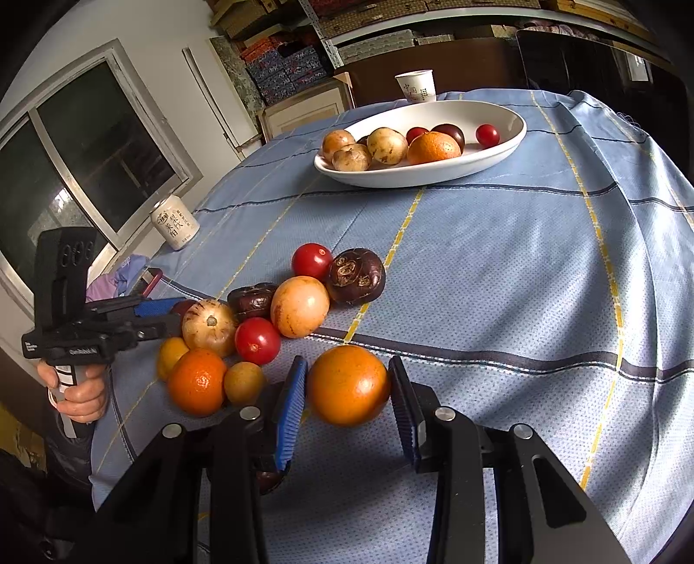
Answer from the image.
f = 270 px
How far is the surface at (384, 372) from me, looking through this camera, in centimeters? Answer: 11.0
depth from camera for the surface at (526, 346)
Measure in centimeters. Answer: 11.2
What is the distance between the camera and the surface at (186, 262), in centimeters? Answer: 34.7
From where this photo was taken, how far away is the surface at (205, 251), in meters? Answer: 0.337
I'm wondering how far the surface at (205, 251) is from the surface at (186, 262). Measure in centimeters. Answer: 4.4
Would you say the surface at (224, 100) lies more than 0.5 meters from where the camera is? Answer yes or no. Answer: Yes
